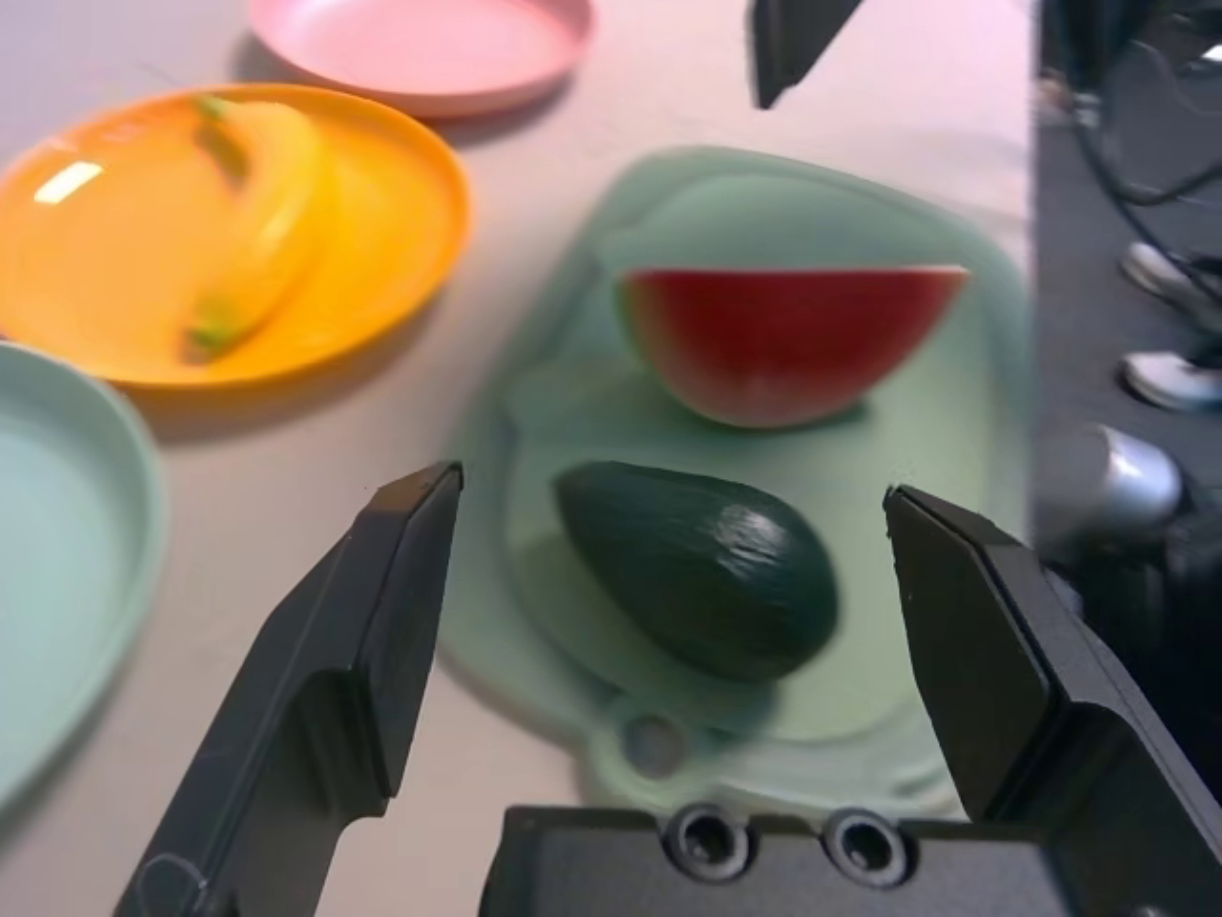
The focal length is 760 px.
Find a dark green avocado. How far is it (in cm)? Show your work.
Position in the image: (711, 562)
Opposite edges: (634, 618), (761, 491)
Size in the image = √((761 - 634)² + (618 - 491)²) = 180 px
Real size ≈ 5.2 cm
Distance from the camera = focal length × real size / size in the image = 760 × 5.2 / 180 = 22.0 cm
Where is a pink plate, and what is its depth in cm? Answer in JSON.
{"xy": [447, 58], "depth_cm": 44.4}
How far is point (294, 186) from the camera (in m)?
0.34
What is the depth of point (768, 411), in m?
0.29
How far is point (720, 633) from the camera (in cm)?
20.8
